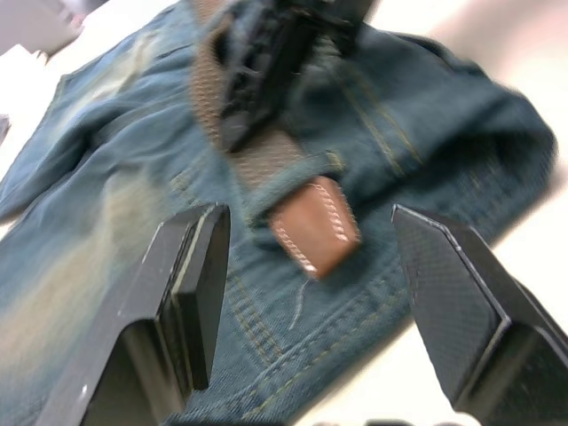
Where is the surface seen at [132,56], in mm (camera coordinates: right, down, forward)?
(-176, -183, 407)

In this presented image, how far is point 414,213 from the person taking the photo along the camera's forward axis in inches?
4.24

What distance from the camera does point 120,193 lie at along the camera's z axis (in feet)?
0.82

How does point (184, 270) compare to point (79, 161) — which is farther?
point (79, 161)

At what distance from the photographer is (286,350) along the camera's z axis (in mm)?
134

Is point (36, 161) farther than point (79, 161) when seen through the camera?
Yes

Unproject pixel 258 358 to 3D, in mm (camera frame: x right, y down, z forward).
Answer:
(-10, 57, 137)

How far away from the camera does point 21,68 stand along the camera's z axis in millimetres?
546

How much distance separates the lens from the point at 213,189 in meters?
0.20

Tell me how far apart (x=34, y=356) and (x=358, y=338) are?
0.20 m

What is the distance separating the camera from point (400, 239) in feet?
0.41

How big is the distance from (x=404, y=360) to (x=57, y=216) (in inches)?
10.86

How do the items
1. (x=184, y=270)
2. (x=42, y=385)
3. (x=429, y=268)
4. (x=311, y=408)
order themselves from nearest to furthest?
(x=184, y=270)
(x=429, y=268)
(x=311, y=408)
(x=42, y=385)

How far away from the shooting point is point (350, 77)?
0.614 feet

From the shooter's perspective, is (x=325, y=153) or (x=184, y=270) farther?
(x=325, y=153)

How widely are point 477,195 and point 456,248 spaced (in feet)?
0.24

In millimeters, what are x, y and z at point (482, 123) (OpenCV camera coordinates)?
(77, -34, 134)

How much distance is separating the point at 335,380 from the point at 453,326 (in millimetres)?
70

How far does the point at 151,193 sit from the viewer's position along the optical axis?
0.756ft

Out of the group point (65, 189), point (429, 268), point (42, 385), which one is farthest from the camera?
point (65, 189)

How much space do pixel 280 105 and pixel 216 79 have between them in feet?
0.15

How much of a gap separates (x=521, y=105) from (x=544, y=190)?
0.107 ft

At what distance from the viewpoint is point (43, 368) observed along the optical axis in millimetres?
196
